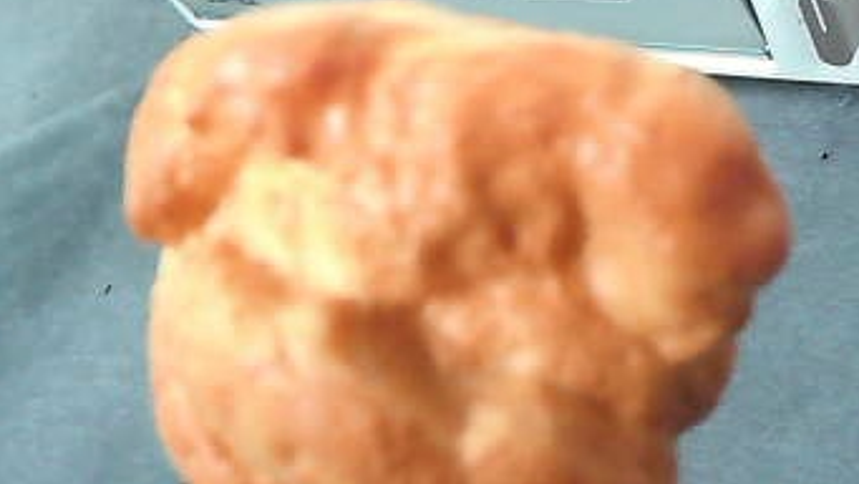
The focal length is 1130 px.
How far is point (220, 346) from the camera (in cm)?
7.9
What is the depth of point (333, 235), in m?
0.078
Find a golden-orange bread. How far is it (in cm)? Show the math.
Location: (472, 248)
Opposite edges: (126, 213), (727, 373)
Span in pixels = sqrt((727 - 126)^2 + (373 - 213)^2) = 622 px
Actual span: about 4.6 cm
Distance = focal length * actual span / span in pixels = 1130 * 4.6 / 622 = 8.4 cm
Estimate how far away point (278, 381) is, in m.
0.076
